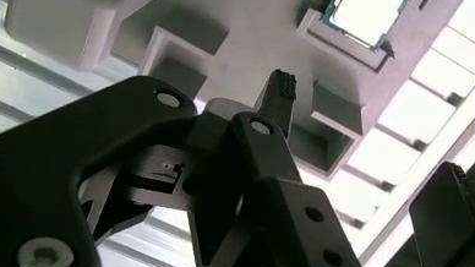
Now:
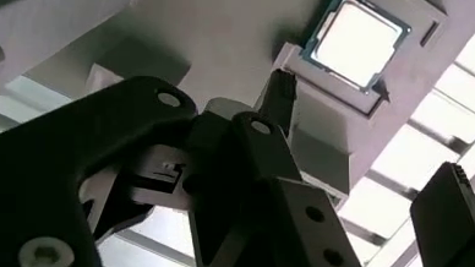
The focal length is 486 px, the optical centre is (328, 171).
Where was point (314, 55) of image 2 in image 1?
[331, 19]
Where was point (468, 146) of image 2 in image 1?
[462, 99]
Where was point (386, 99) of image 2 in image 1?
[391, 56]
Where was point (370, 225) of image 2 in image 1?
[379, 174]
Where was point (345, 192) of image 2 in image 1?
[359, 133]
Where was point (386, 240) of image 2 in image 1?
[394, 186]
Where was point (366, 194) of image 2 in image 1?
[376, 144]
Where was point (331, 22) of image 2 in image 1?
out of view
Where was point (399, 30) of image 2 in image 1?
out of view
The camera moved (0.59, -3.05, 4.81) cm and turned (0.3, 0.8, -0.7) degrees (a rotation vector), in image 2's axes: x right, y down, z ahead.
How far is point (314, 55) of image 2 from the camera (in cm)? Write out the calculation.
In image 1: (331, 19)
Lens distortion: small
Without the rotation = (331, 19) rotated by (-0.3, -0.8, 0.7) degrees = (326, 22)
Disparity in y = 22 - 55 = -33 px
Pixels from centre = 22 - 171 = -149 px
Depth = (focal length × move down - pixels from centre × move ahead) / disparity = (486 × (-3.05) - (-149) × 4.81) / (-33) = (-1482.3 - (-716.69)) / (-33) = -765.61 / (-33) = 23.2 cm
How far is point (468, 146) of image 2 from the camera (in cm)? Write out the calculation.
In image 1: (462, 99)
Lens distortion: small
Without the rotation = (462, 99) rotated by (-0.3, -0.8, 0.7) degrees = (455, 103)
Disparity in y = 103 - 146 = -43 px
Pixels from centre = 103 - 171 = -68 px
Depth = (focal length × move down - pixels from centre × move ahead) / disparity = (486 × (-3.05) - (-68) × 4.81) / (-43) = (-1482.3 - (-327.08)) / (-43) = -1155.22 / (-43) = 26.9 cm
